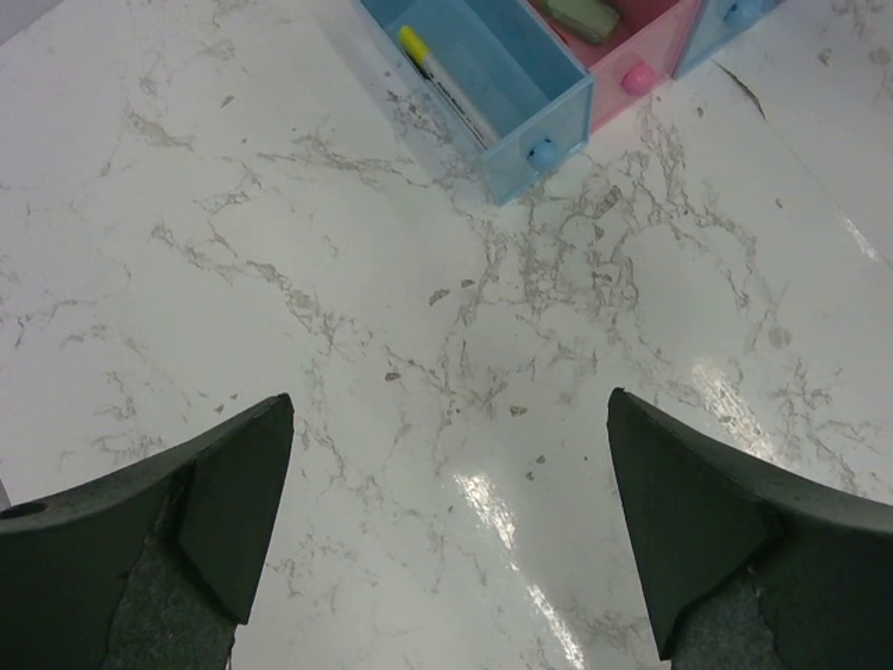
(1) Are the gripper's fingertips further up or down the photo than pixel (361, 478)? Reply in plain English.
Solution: The gripper's fingertips are further up in the photo.
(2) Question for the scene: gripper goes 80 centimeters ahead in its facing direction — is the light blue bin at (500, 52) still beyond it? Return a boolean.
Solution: False
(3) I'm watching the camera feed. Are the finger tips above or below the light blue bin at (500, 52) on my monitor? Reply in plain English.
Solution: In the image, the finger tips are below the light blue bin at (500, 52).
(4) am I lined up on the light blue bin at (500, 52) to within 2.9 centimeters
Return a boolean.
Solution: False
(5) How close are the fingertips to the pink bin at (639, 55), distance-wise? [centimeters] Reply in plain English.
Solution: Measured at the fingertips, my distance to the pink bin at (639, 55) is 26.3 centimeters.
